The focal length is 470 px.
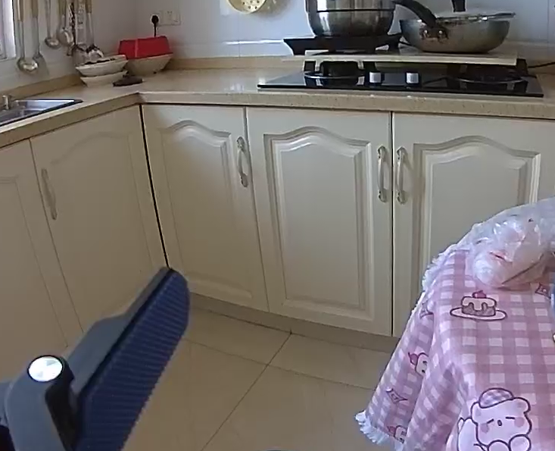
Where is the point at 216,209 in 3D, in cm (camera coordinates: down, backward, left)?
(-4.6, -145.6, 19.2)

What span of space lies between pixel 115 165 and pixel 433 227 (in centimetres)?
95.6

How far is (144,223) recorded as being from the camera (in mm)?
1550

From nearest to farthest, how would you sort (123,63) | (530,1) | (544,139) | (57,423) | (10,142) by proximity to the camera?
(57,423), (544,139), (10,142), (530,1), (123,63)

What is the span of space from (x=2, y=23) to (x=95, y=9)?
45.6 cm

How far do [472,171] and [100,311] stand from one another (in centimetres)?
116.4

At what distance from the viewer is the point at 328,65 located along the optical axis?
132.5 cm

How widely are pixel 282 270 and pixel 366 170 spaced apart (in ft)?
1.459

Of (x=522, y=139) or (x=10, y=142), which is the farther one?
(x=10, y=142)

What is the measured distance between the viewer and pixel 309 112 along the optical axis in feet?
3.815

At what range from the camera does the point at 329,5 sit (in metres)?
1.244

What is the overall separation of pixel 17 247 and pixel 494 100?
4.072 ft

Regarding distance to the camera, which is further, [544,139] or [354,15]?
[354,15]

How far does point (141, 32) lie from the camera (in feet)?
6.699

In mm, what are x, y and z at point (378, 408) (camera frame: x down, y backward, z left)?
(262, -617, -130)

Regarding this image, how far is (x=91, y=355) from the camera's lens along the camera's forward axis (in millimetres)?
94

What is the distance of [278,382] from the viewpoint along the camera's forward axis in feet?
4.414

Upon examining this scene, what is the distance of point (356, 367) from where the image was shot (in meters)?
1.371

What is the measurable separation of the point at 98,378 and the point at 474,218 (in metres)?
1.113

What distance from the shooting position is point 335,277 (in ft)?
4.421

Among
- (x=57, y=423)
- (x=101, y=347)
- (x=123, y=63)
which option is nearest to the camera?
(x=57, y=423)

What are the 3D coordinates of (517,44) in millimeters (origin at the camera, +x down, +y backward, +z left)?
(-586, -1309, -785)

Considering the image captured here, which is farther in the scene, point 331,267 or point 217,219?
point 217,219
